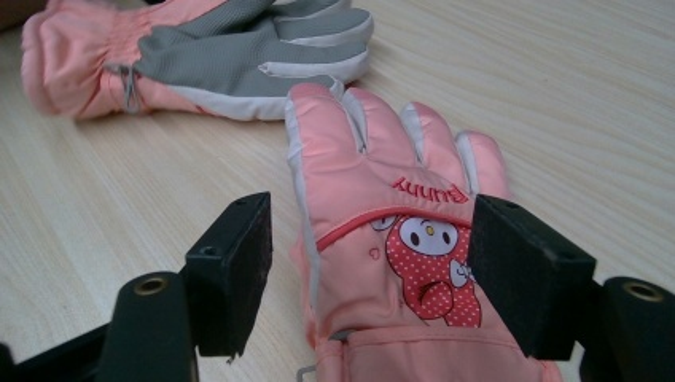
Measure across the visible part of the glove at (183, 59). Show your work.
True size ≈ 20.4 cm
Edge pixels: (24, 59), (366, 59)
Apparent size = 366 - 24 = 342 px
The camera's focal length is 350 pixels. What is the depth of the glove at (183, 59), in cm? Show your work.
Depth = focal length * true size / apparent size = 350 * 20.4 / 342 = 20.9 cm
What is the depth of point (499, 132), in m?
0.206
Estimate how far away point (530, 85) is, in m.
0.225
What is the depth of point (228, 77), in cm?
20.8
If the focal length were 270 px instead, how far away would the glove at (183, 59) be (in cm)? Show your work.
Depth = focal length * true size / apparent size = 270 * 20.4 / 342 = 16.1 cm
